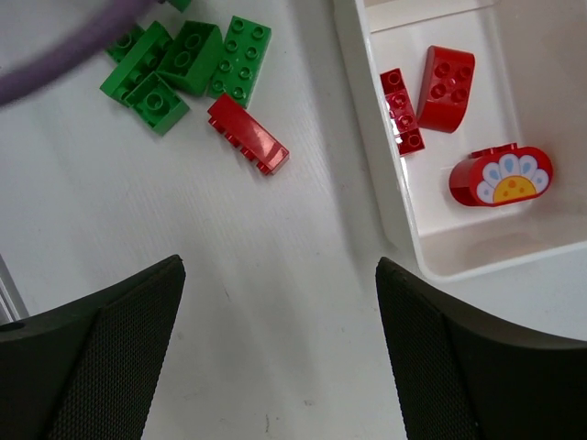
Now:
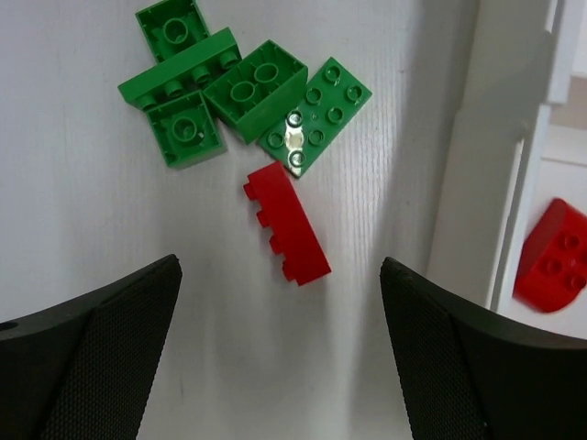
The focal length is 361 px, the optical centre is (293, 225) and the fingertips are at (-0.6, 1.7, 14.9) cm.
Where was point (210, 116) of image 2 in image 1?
[168, 85]
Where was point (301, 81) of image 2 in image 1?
[218, 37]
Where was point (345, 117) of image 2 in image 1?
[259, 51]
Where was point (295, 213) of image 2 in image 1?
[252, 126]
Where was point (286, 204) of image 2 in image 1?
[244, 122]
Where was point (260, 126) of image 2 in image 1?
[203, 77]
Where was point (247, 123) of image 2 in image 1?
[193, 77]
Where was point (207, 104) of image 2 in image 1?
[163, 77]
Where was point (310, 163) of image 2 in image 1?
[248, 92]
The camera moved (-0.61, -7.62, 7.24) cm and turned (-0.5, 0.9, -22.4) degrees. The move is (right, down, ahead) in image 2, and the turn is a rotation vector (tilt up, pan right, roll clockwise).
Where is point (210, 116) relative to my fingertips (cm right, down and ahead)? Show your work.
Same point in image 1: (168, 85)
Lens distortion: small
Corrected for the turn = (168, 85) rotated by (0.5, -0.9, 22.4) degrees = (225, 42)
Parallax in y = 42 - 116 = -74 px
Pixels from centre = 42 - 225 = -183 px
Depth = (focal length × move down - pixels from centre × move ahead) / parallax = (361 × (-7.62) - (-183) × 7.24) / (-74) = (-2750.82 - (-1324.92)) / (-74) = -1425.9 / (-74) = 19.3 cm
Right of the camera = (x - centre x) × depth / focal length = (210 - 293) × 19.3 / 361 = -4.4 cm
Down from the camera = (y - centre y) × depth / focal length = (116 - 225) × 19.3 / 361 = -5.8 cm
From the fingertips = (right, down, depth) - fingertips = (-4.4, -5.8, 19.3) - (-0.6, 1.7, 14.9) = (-3.8, -7.5, 4.4) cm
Between the fingers? no
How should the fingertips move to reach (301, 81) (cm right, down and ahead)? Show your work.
Same point in image 1: (218, 37)
Lens distortion: small
Corrected for the turn = (218, 37) rotated by (0.5, -0.9, 22.4) degrees = (290, 17)
Parallax in y = 17 - 81 = -64 px
Pixels from centre = 17 - 225 = -208 px
Depth = (focal length × move down - pixels from centre × move ahead) / parallax = (361 × (-7.62) - (-208) × 7.24) / (-64) = (-2750.82 - (-1505.92)) / (-64) = -1244.9 / (-64) = 19.5 cm
Right of the camera = (x - centre x) × depth / focal length = (301 - 293) × 19.5 / 361 = 0.4 cm
Down from the camera = (y - centre y) × depth / focal length = (81 - 225) × 19.5 / 361 = -7.8 cm
From the fingertips = (right, down, depth) - fingertips = (0.4, -7.8, 19.5) - (-0.6, 1.7, 14.9) = (1.0, -9.5, 4.6) cm
Between the fingers? no
